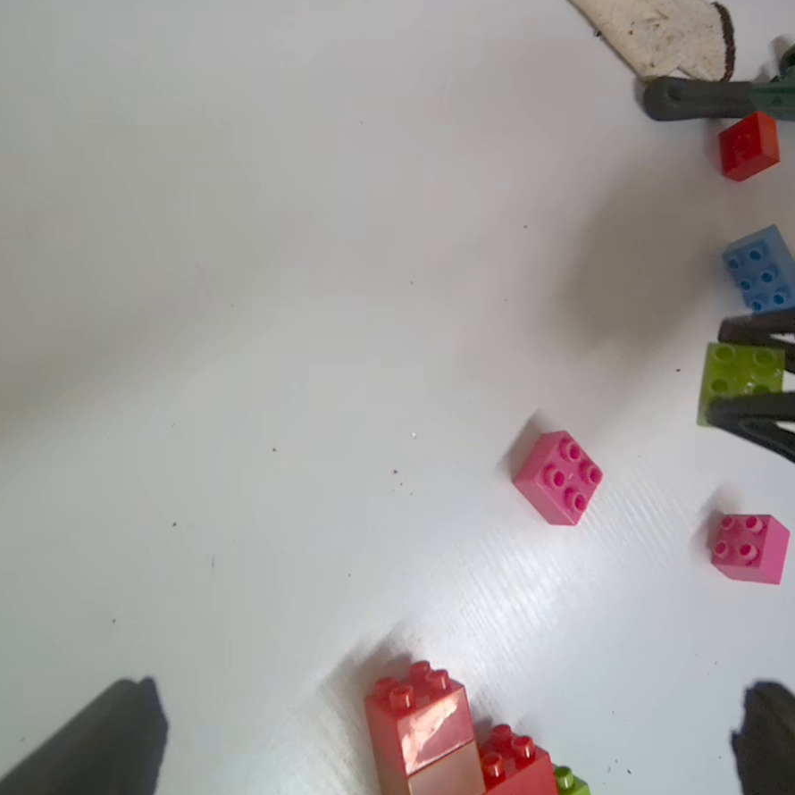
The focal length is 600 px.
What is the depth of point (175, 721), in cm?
21.1
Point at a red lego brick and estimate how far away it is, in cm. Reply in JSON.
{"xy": [419, 712], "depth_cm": 22.4}
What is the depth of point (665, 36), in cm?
40.5
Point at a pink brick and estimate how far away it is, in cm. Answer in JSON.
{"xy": [556, 481], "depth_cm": 28.7}
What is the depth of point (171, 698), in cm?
21.2
